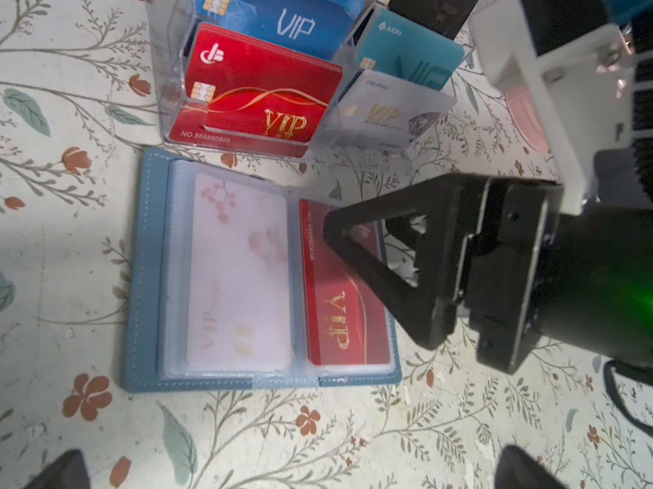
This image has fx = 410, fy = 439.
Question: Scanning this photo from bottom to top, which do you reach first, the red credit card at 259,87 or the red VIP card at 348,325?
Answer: the red VIP card

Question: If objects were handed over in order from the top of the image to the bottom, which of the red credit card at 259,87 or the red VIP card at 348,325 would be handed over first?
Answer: the red credit card

